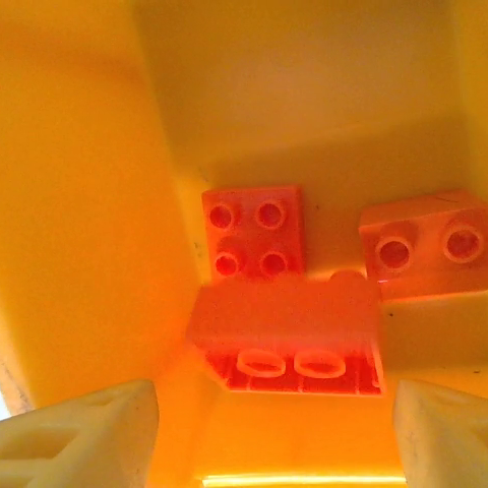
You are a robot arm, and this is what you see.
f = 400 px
the orange bin near (71, 203) left/right of gripper: left
the orange bin near (71, 203) depth along approach from fingertips: 0.9 in
